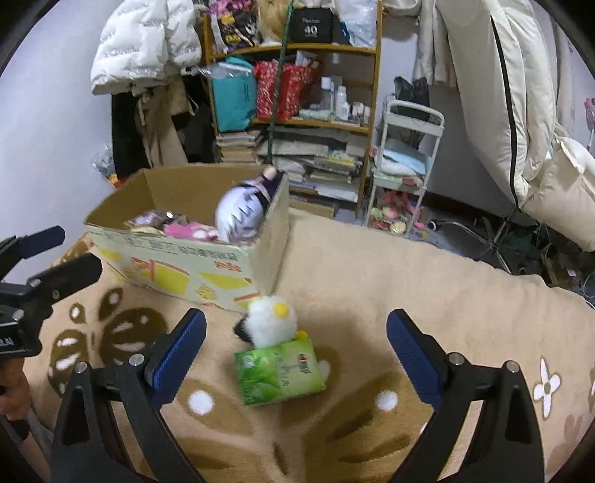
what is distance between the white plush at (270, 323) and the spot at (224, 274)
61 mm
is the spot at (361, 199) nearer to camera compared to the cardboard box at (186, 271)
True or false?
false
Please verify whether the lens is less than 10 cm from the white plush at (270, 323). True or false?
false
